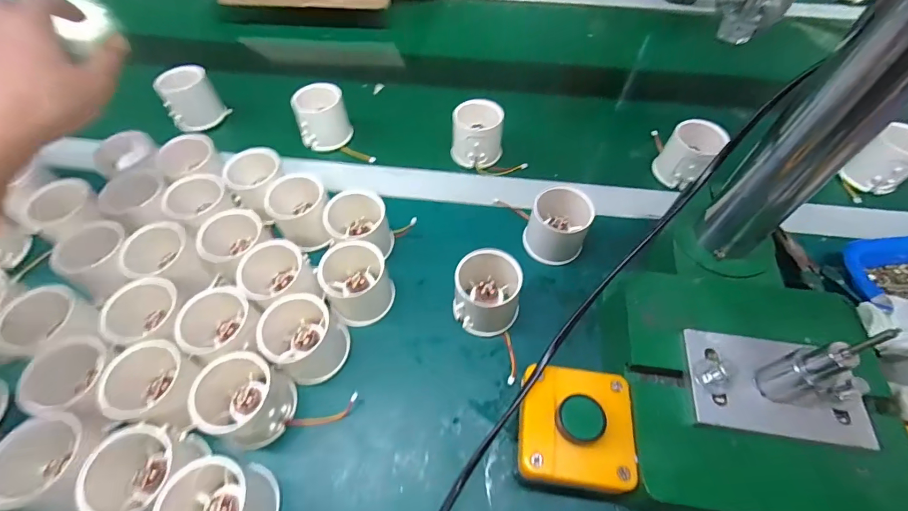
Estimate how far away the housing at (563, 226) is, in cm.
37.7
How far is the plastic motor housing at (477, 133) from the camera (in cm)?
45.2
